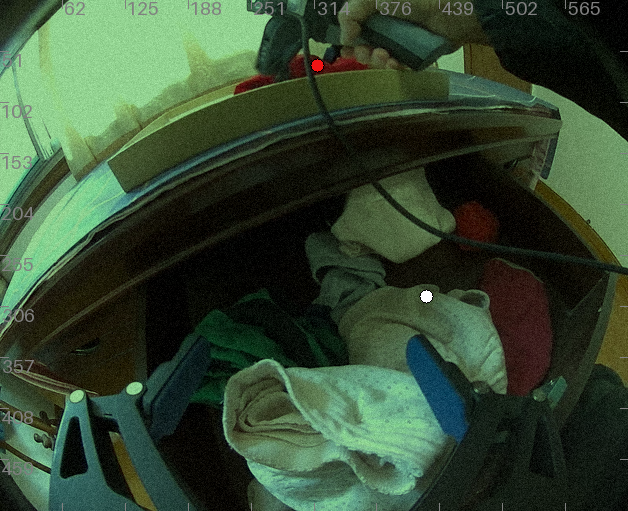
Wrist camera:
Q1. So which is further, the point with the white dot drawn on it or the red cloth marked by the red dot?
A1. red cloth marked by the red dot

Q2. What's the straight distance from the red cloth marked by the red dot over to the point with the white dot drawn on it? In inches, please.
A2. 11.6

